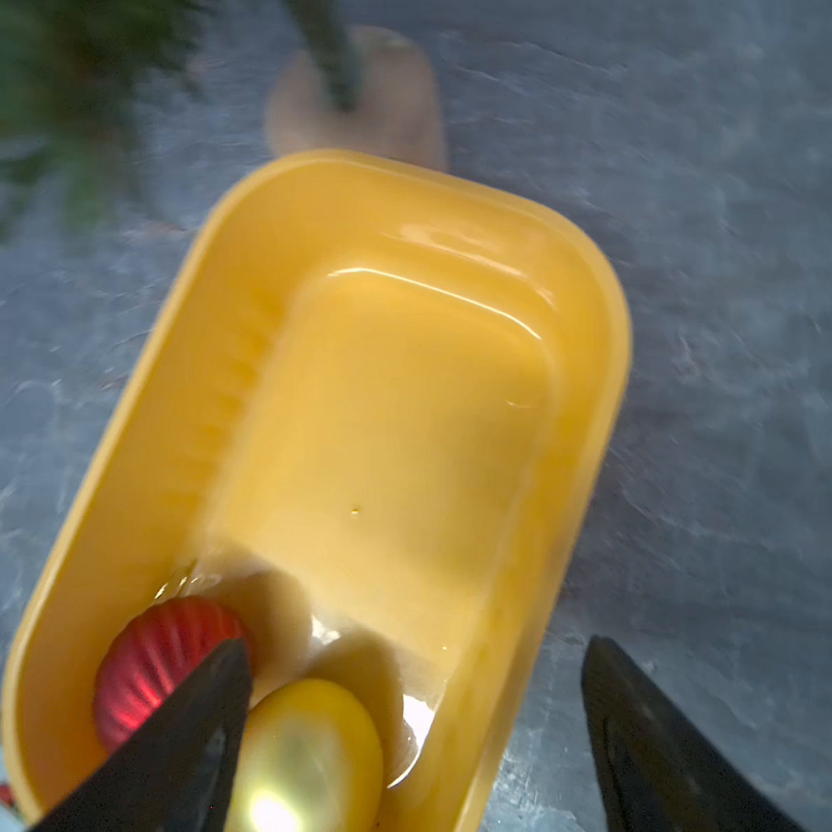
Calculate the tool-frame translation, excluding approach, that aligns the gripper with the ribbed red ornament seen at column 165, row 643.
Left 0.094 m / down 0.065 m
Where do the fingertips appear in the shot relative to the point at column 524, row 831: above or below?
Above
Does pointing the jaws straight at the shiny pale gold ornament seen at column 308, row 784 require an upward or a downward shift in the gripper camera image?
Down
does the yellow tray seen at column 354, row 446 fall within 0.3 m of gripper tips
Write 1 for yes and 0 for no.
1
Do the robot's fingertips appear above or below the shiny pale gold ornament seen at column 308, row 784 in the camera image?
Above
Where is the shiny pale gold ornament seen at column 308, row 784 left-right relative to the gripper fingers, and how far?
Left 0.036 m
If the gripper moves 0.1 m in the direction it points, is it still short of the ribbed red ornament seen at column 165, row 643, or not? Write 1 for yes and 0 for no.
0
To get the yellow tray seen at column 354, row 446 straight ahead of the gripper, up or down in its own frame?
Down
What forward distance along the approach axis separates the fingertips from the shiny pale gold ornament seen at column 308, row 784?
About 0.025 m
